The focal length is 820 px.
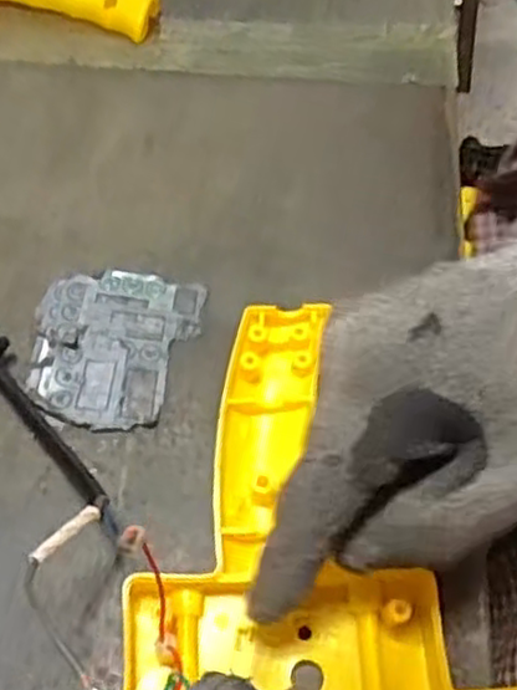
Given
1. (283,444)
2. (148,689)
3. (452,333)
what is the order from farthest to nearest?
(283,444) → (148,689) → (452,333)

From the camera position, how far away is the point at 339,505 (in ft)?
0.735

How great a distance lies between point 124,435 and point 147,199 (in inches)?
4.72

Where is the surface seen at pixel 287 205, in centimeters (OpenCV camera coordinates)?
(1.3, -6.6, 38.5)

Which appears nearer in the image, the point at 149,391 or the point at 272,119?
the point at 149,391

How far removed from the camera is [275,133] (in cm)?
40.2

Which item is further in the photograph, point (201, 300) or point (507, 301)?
point (201, 300)

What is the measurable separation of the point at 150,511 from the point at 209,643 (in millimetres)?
52

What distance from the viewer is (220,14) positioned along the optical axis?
45.6 cm

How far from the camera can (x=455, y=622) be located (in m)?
0.286

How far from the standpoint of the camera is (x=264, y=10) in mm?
457

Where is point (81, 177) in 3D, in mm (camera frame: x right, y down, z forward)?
(-84, -80, 383)

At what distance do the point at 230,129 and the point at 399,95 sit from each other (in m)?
0.092

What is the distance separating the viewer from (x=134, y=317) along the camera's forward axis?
1.134ft

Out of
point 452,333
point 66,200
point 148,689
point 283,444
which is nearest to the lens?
point 452,333

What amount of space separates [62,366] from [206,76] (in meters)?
0.184

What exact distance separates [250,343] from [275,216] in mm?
98

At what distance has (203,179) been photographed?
384mm

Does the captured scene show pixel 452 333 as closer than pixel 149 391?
Yes

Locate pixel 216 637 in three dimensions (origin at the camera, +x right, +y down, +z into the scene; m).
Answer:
(-0.014, 0.097, 0.277)

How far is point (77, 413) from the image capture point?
0.319 meters

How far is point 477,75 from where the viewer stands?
1.597m

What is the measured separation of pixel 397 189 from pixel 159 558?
8.14 inches
